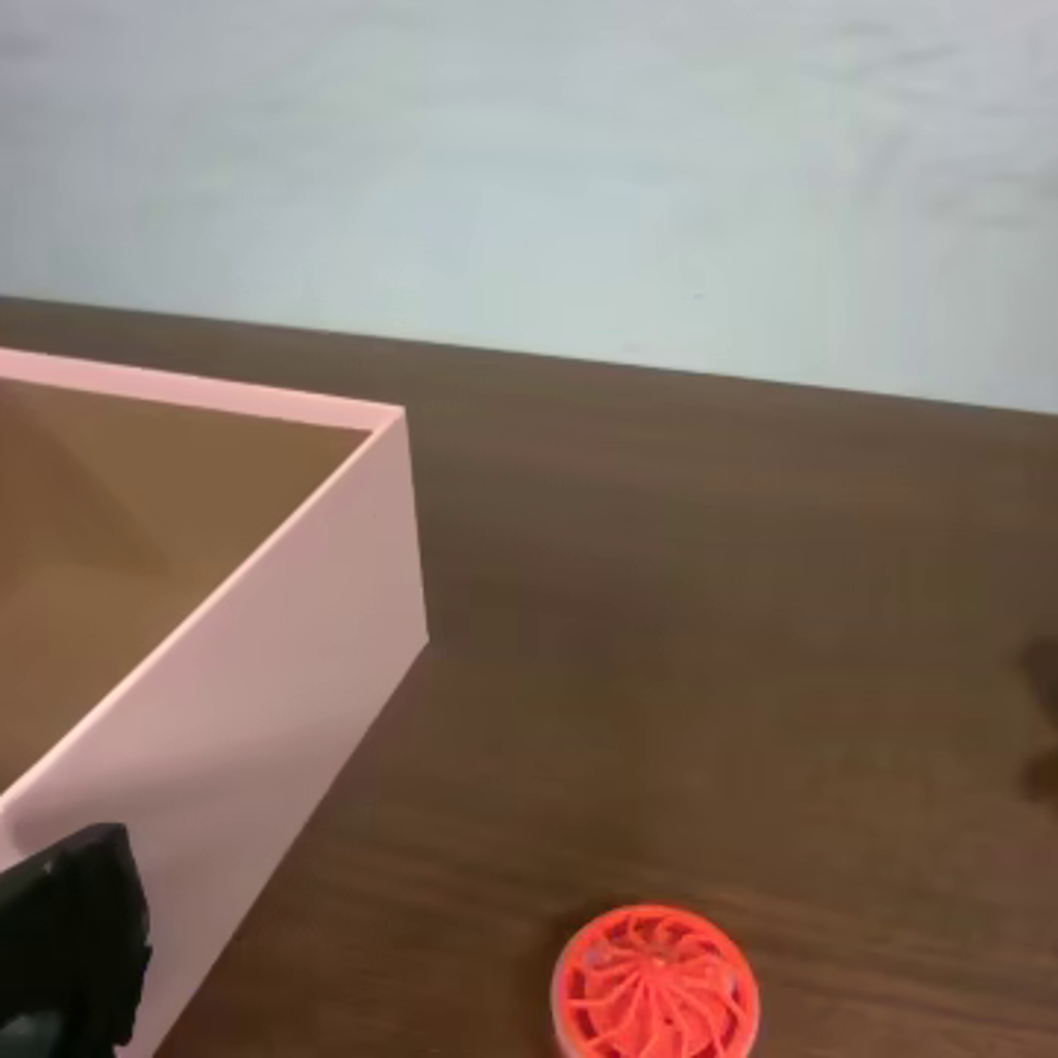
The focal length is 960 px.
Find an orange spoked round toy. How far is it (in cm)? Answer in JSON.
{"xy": [653, 980], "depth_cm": 23.5}
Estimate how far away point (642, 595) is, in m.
0.42
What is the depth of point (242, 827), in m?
0.27
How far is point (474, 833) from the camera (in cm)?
30.7
